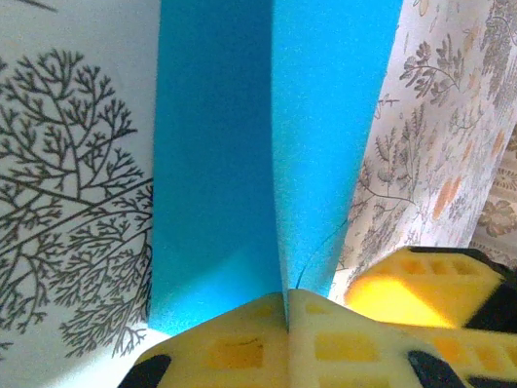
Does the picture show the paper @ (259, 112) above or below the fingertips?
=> above
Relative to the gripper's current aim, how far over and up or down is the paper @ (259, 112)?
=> 7 mm to the left; 48 mm up
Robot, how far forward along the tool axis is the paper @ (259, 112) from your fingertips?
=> 9 mm
